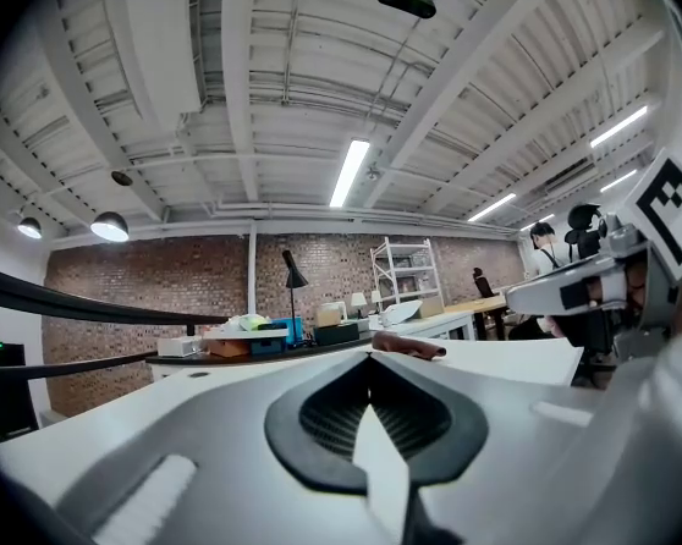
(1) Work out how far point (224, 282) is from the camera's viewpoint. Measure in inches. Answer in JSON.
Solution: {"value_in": 110.5}
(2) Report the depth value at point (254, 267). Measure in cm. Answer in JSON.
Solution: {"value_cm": 295.7}
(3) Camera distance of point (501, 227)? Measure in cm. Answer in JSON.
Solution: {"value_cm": 423.9}
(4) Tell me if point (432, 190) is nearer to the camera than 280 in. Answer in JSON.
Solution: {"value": true}
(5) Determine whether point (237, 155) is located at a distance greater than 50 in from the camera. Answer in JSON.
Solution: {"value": true}
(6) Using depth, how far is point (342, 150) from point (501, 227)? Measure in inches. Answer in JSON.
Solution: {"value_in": 205.1}
